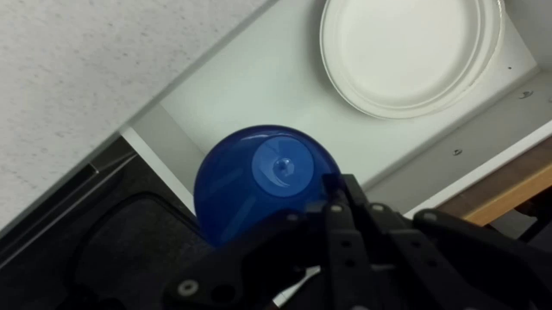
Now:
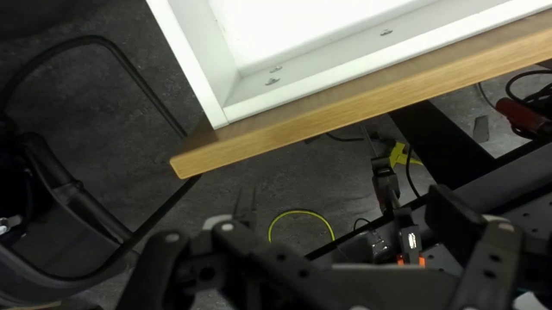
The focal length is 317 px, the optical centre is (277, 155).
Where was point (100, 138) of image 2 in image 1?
[157, 276]
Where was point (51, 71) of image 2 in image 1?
[110, 230]
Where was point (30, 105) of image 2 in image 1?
[95, 263]
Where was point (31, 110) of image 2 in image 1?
[96, 268]
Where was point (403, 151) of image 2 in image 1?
hidden
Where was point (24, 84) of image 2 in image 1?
[89, 247]
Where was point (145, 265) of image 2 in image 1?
on the gripper
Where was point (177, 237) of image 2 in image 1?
on the gripper
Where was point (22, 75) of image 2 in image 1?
[87, 240]
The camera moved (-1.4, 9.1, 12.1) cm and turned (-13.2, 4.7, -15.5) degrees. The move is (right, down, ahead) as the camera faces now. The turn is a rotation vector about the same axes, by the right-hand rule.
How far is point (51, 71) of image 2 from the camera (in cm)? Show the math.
In image 1: (110, 230)
Lens distortion: small
With the camera's turn undone = (110, 230) rotated by (13.2, -4.7, 15.5) degrees = (73, 106)
Parallax in y = 106 - 71 = 35 px
Pixels from centre = 106 - 155 = -49 px
Depth = (focal length · move down - pixels from centre · move ahead) / parallax = (317 · 9.1 - (-49) · 12.1) / 35 = (2884.7 - (-592.9)) / 35 = 3477.6 / 35 = 99.4 cm
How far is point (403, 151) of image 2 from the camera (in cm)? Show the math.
In image 1: hidden, so can't triangulate
Estimated depth ≈ 108.4 cm
